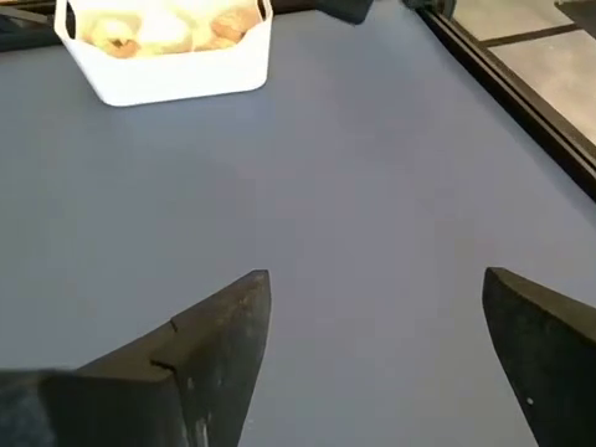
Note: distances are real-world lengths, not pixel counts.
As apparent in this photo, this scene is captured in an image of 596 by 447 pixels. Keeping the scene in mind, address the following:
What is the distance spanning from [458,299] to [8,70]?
0.534 meters

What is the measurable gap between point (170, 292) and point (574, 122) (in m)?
2.045

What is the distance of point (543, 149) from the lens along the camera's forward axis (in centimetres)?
41.9

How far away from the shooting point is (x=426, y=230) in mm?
357

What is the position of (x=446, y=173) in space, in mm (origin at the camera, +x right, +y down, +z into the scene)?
(150, -51, 397)

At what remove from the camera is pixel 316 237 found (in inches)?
13.87

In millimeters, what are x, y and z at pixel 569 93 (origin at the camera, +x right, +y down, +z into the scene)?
(1345, -644, 1876)

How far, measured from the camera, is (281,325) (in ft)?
1.009

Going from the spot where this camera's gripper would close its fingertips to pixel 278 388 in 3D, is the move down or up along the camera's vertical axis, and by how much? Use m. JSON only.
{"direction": "down", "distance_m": 0.096}

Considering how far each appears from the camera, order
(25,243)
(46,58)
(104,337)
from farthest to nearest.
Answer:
(46,58), (25,243), (104,337)

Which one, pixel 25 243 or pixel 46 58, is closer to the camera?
pixel 25 243

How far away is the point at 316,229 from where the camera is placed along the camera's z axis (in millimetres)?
358

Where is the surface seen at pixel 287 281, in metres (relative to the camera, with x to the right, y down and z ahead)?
(-0.008, 0.046, 0.329)

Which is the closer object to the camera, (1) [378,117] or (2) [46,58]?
(1) [378,117]

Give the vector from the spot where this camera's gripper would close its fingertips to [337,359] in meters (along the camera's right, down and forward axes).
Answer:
(0.008, 0.080, 0.185)

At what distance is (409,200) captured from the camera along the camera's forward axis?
37.6cm

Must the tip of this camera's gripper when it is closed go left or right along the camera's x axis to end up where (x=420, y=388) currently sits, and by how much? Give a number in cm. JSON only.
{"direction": "right", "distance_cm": 6.6}

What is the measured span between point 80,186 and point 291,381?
0.259 meters

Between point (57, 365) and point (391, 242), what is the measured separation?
26.6 cm

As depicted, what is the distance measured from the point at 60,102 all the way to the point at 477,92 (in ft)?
1.540

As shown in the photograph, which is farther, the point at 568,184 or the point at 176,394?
the point at 568,184

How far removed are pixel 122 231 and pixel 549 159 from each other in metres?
0.428

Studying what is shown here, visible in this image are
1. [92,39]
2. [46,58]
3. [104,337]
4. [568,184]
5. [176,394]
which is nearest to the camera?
[176,394]

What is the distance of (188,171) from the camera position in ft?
1.296

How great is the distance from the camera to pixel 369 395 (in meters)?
0.278

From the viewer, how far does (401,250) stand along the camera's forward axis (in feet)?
1.133

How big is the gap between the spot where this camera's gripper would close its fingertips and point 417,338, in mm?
216
